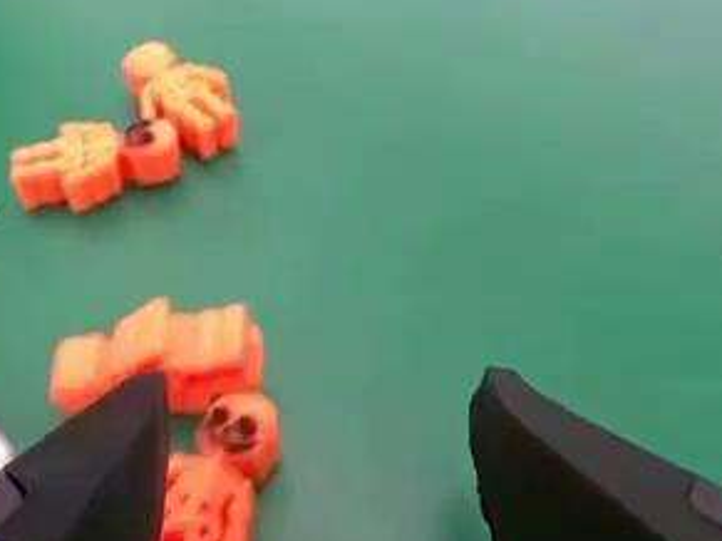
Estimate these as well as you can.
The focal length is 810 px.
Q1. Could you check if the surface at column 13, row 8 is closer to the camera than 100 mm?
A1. No

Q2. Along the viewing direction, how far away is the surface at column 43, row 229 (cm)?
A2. Roughly 15.5 cm

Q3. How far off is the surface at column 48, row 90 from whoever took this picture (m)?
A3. Roughly 0.186 m

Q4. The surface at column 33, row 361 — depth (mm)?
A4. Roughly 132 mm

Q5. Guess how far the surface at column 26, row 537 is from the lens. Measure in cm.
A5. Roughly 6.0 cm

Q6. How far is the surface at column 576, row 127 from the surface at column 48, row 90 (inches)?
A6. Roughly 4.8 in

